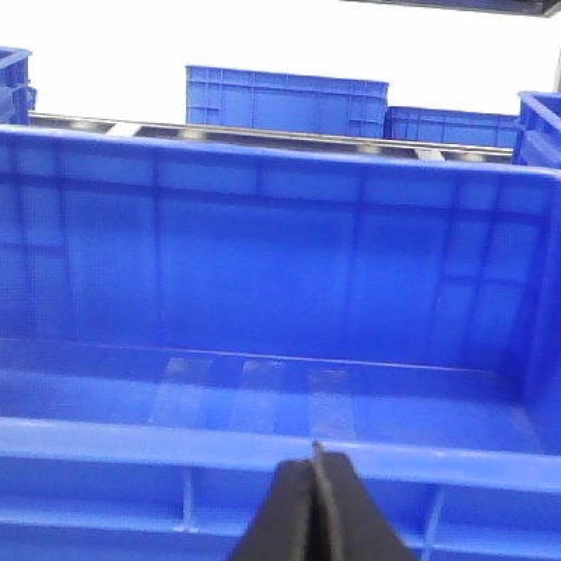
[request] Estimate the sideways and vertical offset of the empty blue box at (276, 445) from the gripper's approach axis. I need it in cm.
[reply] left: 0.9, down: 2.4
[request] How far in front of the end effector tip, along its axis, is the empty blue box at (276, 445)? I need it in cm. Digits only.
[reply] 6.1
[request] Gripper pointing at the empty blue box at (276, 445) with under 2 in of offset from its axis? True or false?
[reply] true
